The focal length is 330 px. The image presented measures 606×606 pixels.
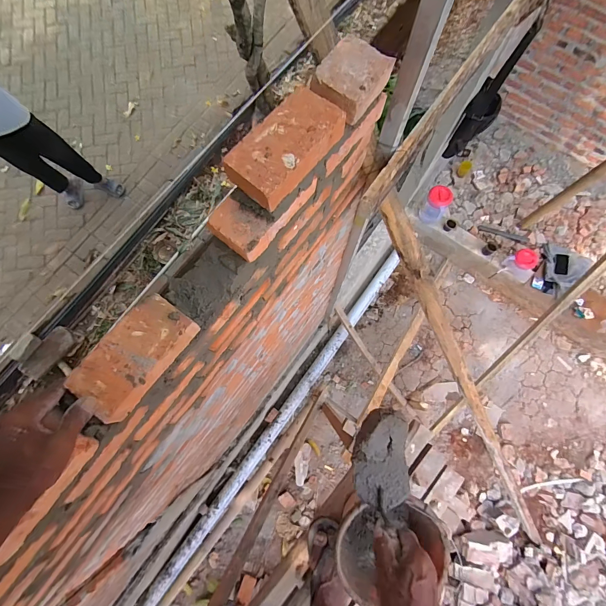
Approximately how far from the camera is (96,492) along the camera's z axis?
0.49 metres

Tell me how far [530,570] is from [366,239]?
220.6 centimetres

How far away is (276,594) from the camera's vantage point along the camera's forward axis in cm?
83.1

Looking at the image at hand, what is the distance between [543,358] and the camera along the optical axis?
2324 mm

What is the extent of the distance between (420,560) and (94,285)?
2631mm

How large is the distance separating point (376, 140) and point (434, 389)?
79.79 inches

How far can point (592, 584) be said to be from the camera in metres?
1.87

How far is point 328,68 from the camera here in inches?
17.70

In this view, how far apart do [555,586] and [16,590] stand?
2604mm

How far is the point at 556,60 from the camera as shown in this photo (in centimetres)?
201.4

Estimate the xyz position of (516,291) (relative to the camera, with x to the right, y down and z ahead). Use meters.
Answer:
(1.510, -0.081, 2.336)

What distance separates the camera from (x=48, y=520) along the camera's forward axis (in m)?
0.41

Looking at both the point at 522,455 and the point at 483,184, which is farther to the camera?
the point at 483,184

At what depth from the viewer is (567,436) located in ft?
7.25

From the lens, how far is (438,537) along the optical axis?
2.449 feet

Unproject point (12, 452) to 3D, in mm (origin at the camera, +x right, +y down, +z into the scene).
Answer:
(-292, 151, 334)

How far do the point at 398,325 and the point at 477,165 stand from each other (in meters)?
1.34

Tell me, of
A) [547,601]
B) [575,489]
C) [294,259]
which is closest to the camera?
[294,259]

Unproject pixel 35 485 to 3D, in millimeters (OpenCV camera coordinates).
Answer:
(-272, 186, 336)

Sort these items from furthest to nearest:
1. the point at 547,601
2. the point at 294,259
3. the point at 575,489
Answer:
1. the point at 575,489
2. the point at 547,601
3. the point at 294,259

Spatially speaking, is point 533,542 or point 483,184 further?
point 483,184

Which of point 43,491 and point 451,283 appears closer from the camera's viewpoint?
point 43,491

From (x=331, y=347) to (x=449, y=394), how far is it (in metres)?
0.84
